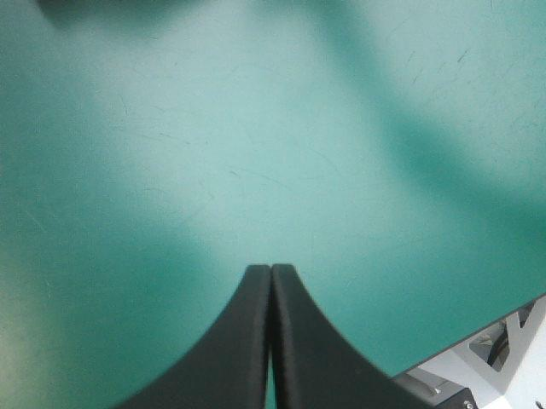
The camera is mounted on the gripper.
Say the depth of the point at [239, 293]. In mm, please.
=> Around 97mm.
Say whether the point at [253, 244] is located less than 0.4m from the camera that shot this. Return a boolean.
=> True
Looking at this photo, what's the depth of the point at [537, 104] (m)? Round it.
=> Around 0.40m.
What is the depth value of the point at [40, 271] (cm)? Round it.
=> Around 29cm.
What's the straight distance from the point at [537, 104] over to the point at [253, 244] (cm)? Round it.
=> Around 30cm.
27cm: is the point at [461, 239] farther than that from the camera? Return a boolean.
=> True
